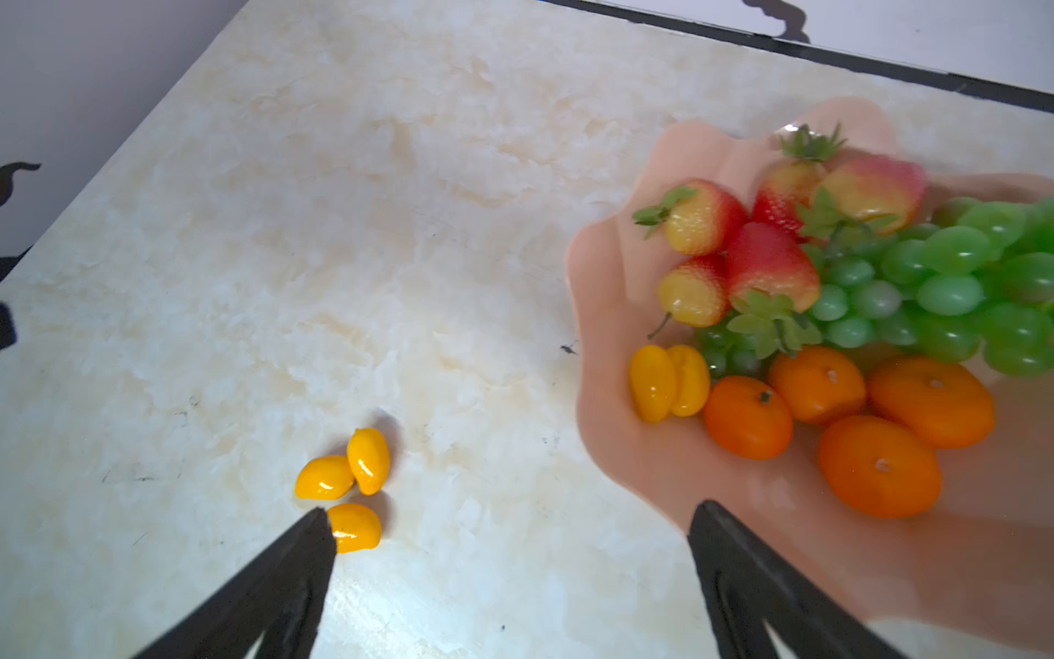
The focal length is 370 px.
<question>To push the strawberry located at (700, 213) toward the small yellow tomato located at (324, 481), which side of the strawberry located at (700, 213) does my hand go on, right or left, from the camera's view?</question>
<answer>Right.</answer>
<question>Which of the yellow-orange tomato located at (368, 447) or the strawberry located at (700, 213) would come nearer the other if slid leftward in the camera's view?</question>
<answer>The strawberry.</answer>
